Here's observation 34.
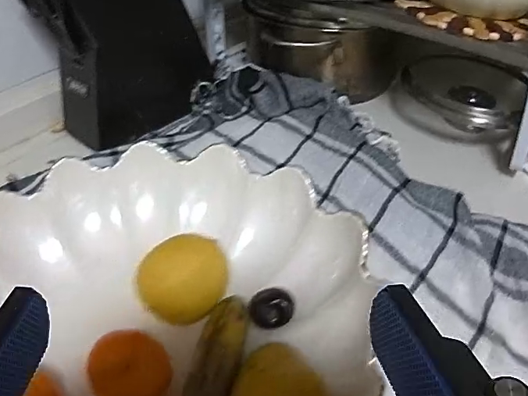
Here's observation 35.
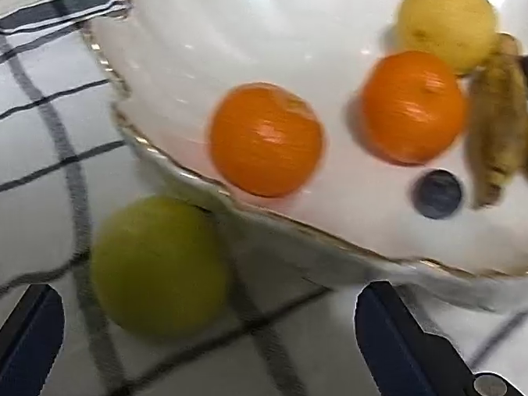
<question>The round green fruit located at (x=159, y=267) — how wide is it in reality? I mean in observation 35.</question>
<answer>0.045 m</answer>
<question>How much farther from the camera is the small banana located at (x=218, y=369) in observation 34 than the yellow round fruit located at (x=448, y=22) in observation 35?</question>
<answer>0.035 m</answer>
